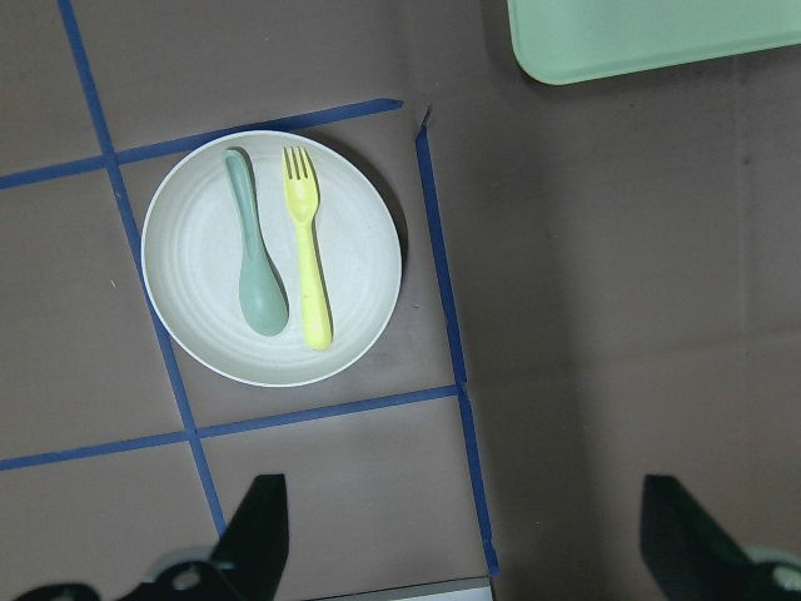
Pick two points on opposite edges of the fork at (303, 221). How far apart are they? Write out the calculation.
Actual span: about 16.0 cm
Opposite edges: (297, 148), (316, 349)
Span in the image = sqrt((316 - 297)^2 + (349 - 148)^2) = 202 px
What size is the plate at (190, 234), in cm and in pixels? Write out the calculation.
Actual span: about 20.1 cm
Opposite edges: (142, 259), (399, 259)
Span in the image = 399 - 142 = 257 px
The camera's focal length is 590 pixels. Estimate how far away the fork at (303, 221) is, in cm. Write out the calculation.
Distance = focal length * actual span / span in the image = 590 * 16.0 / 202 = 46.7 cm
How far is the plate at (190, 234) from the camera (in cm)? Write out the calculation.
Distance = focal length * actual span / span in the image = 590 * 20.1 / 257 = 46.1 cm
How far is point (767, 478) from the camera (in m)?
0.525
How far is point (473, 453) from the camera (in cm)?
52.3
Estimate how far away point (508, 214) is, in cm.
46.7
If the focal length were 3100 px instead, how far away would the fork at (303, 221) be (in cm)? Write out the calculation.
Distance = focal length * actual span / span in the image = 3100 * 16.0 / 202 = 245.5 cm
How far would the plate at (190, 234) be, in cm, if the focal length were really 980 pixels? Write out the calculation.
Distance = focal length * actual span / span in the image = 980 * 20.1 / 257 = 76.6 cm
